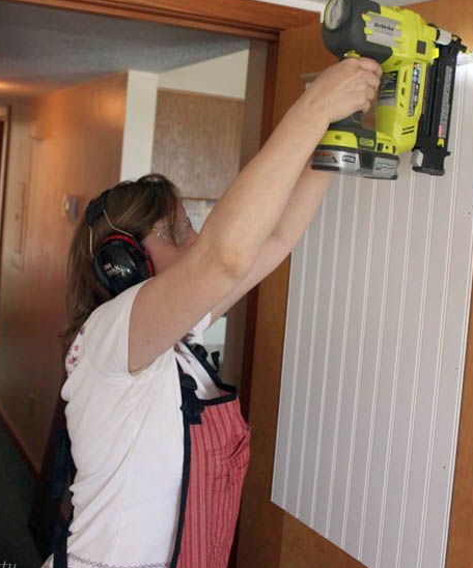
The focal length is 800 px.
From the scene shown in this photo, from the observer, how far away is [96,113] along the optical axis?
160 inches

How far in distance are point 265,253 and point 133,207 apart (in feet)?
0.92

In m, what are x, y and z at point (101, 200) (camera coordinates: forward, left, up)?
(1.60, 0.27, 0.17)

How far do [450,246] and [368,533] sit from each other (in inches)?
25.7

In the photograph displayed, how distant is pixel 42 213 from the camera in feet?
16.2

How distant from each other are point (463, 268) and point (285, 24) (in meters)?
0.93

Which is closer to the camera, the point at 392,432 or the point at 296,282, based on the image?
the point at 392,432

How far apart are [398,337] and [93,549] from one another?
738mm

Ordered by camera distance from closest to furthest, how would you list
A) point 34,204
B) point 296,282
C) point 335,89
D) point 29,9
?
point 335,89 < point 296,282 < point 29,9 < point 34,204

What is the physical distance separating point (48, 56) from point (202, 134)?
862 mm

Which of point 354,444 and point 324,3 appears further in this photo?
point 324,3

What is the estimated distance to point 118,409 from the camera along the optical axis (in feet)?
4.64

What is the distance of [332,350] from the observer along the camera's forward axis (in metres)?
1.87

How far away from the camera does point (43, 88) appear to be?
15.9ft

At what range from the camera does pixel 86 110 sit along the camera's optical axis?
4.26 meters

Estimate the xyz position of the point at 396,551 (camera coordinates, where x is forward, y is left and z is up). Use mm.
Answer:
(1652, -330, -552)

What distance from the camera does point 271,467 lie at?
6.88 feet

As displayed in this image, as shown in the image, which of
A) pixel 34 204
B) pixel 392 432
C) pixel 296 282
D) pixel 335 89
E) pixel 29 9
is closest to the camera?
pixel 335 89

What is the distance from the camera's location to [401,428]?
1.65 meters

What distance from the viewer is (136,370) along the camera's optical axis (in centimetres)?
137

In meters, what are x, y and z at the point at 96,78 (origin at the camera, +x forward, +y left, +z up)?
(4.08, 0.71, 1.05)

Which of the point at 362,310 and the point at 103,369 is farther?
the point at 362,310

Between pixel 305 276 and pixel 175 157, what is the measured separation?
84.5 inches
